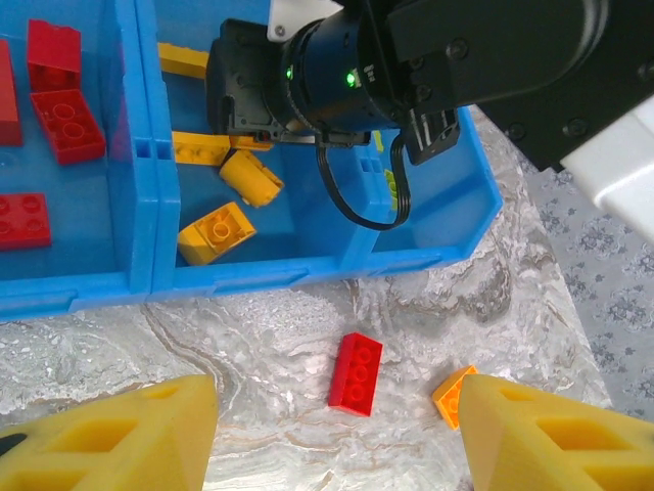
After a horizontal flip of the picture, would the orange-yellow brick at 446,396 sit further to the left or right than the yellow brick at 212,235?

left

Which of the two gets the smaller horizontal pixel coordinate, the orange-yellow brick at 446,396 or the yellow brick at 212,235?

the yellow brick

